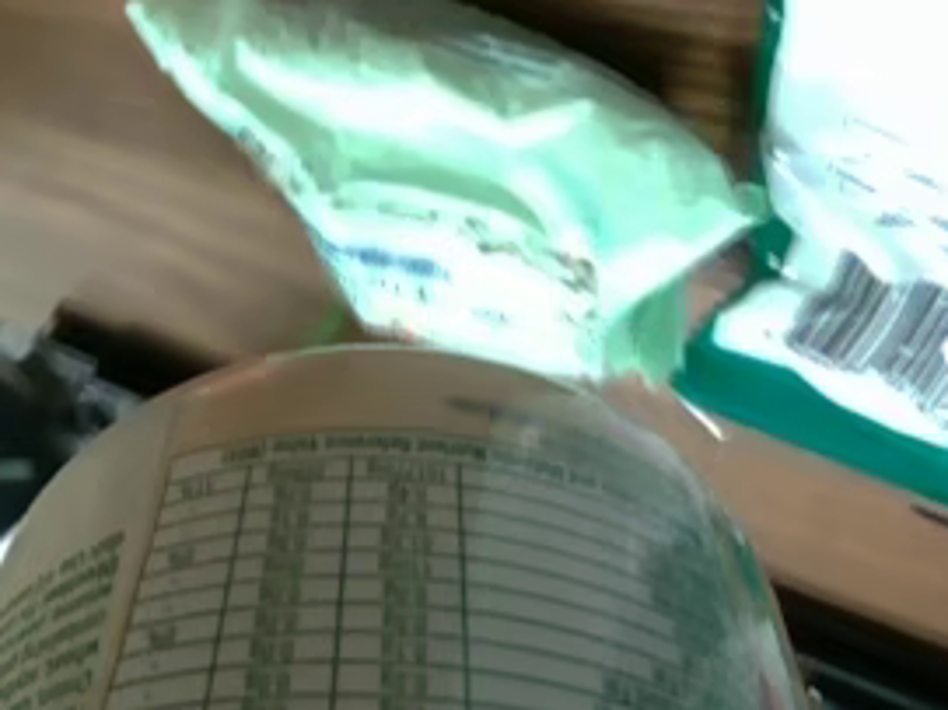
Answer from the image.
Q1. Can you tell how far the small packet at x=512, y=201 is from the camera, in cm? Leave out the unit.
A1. 18.9

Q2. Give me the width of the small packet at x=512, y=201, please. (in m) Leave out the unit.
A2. 0.061

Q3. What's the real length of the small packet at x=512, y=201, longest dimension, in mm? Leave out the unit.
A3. 116

